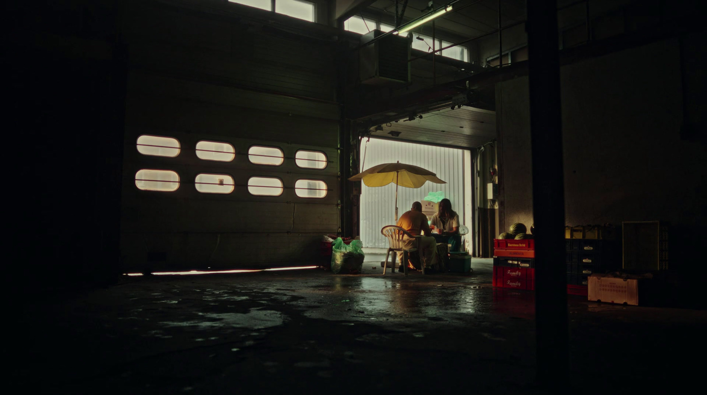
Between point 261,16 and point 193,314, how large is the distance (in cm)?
774

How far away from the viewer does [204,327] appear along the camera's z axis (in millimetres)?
4461

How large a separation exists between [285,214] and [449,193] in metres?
7.62

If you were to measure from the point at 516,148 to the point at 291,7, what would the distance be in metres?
6.55

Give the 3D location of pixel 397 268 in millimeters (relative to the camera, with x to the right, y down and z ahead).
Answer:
(1163, 1851, 12203)

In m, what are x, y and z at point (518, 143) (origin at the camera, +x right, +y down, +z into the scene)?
(3.09, -1.01, 8.74)

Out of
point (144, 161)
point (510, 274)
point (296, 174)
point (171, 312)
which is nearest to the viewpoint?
point (171, 312)

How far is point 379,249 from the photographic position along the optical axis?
17797 millimetres

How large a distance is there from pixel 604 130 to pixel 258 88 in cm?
711

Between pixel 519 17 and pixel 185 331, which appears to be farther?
pixel 519 17

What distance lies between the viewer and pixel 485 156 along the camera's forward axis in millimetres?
16297

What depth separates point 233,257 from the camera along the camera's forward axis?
404 inches

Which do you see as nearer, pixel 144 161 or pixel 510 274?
pixel 510 274

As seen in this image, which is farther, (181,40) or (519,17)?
(519,17)

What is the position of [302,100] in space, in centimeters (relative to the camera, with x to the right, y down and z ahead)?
(-124, -234, 1129)

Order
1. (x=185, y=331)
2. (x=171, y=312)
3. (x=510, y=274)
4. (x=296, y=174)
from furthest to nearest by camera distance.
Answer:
(x=296, y=174), (x=510, y=274), (x=171, y=312), (x=185, y=331)

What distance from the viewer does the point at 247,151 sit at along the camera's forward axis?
1053 centimetres

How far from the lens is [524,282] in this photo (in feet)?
25.4

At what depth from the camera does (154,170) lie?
31.3 ft

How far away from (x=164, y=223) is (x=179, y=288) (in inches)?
95.0

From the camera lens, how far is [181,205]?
32.0 ft

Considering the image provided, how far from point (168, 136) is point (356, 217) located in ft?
16.3

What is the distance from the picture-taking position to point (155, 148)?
375 inches
